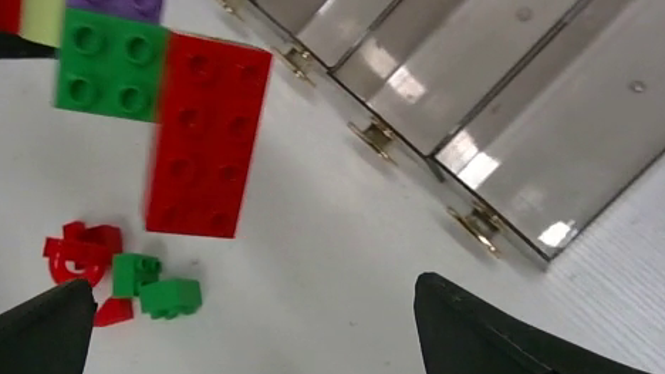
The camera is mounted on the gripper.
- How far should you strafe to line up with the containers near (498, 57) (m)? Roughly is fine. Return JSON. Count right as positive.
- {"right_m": 0.15}
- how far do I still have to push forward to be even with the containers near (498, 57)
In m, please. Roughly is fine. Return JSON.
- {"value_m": 0.22}
